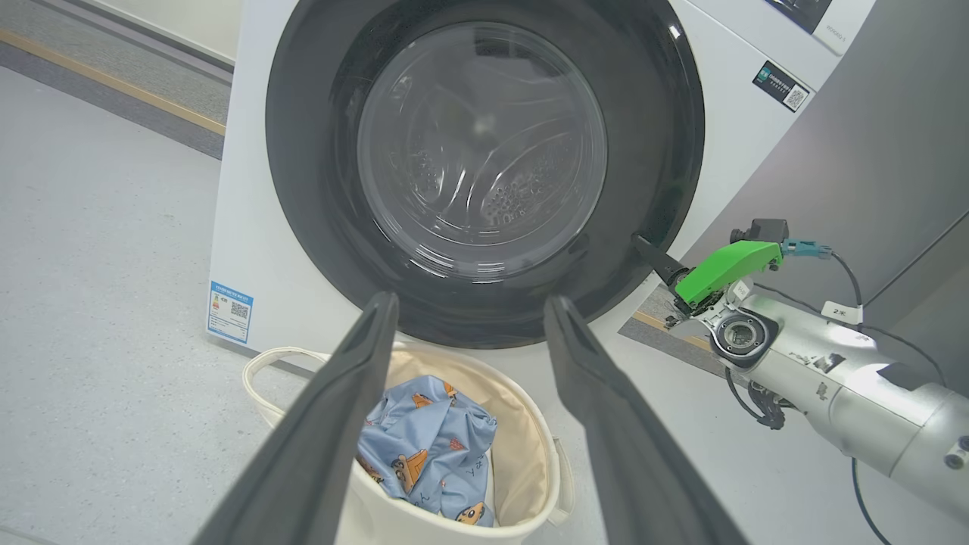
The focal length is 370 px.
(1) Looking at this photo, what's the depth of the blue label? Roughly is fine.
Solution: 59 centimetres
(2) How wide should I open the fingers to get around the blue label? Roughly is fine.
Solution: 7 centimetres
(3) Please estimate how far the blue label lies from the white washing machine. Roughly is fine.
Solution: 17 centimetres
(4) Estimate the distance from the camera to the white washing machine. Roughly is fine.
Solution: 51 centimetres
(5) In this picture, how far from the camera is the washing machine door? Roughly is fine.
Solution: 45 centimetres
